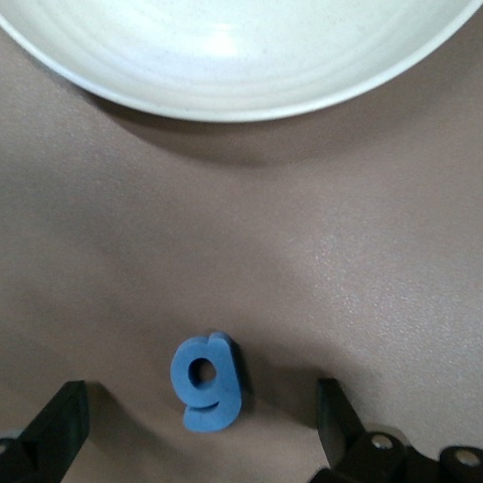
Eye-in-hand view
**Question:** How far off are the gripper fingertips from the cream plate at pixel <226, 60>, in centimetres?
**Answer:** About 12.8 cm

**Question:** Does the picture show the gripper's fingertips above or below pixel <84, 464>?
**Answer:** Above

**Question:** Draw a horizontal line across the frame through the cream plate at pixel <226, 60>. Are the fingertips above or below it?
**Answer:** Below

